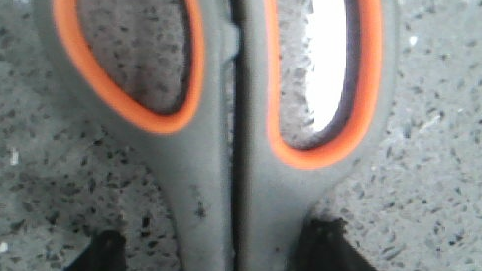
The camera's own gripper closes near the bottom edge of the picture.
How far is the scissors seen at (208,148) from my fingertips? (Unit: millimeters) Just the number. 29
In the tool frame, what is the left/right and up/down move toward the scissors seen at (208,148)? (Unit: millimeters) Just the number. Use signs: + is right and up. [-2, 28]
